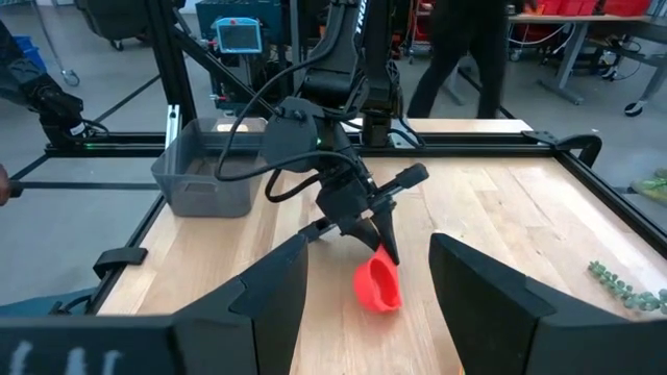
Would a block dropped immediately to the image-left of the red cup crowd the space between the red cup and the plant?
No.
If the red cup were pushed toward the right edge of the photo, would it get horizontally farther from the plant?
No.
